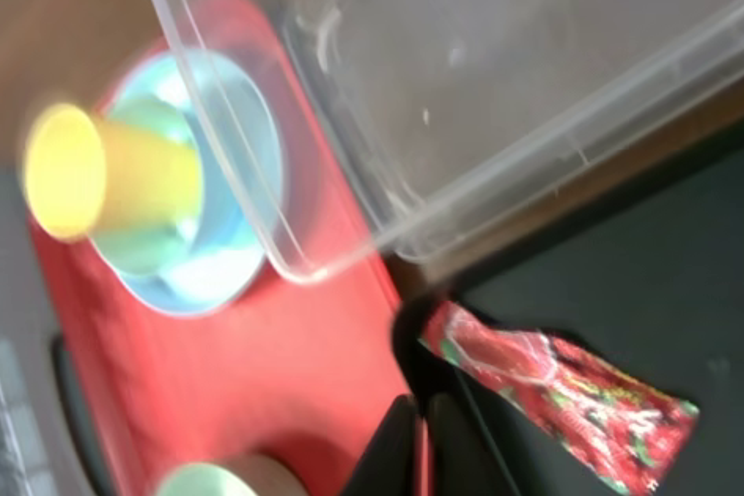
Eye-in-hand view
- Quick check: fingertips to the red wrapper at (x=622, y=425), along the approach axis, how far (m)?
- Something like 0.119 m.
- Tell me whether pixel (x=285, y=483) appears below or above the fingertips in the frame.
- In the frame, pixel (x=285, y=483) is below the fingertips.
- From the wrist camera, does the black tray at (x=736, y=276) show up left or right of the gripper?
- Going by the photo, right.
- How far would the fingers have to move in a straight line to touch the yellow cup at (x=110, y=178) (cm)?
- Roughly 26.0 cm.
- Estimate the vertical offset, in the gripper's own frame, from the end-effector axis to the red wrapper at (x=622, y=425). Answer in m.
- It's 0.123 m down in the gripper's frame.
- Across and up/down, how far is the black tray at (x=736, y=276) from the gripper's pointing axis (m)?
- Move 0.144 m right and 0.045 m down.
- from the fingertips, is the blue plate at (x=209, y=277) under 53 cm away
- Yes
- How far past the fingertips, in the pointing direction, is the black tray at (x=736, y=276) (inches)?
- Still 5.2 in.
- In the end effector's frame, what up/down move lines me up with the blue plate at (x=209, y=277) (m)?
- Go 0.110 m down.
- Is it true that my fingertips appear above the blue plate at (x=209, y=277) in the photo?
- No.
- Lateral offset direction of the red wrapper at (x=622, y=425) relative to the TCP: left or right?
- My answer: right.
